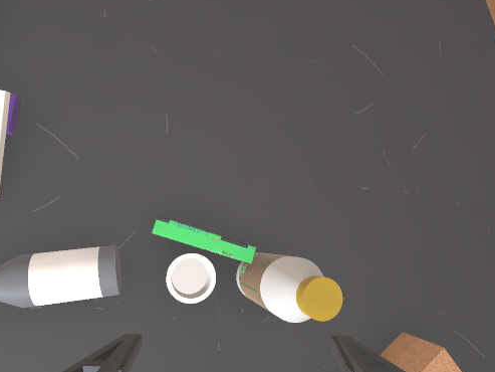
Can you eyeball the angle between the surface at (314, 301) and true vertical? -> 90°
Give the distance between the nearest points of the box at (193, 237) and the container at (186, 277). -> 0.006 metres
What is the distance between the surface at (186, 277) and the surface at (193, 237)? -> 0.073 metres
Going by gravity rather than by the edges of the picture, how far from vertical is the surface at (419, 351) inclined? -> 0°
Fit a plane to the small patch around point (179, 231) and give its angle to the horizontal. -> 0°
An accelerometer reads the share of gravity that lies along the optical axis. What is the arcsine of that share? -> 74°
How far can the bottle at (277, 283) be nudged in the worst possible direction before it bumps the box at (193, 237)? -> 0.004 metres
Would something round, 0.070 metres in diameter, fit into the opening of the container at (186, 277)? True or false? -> False
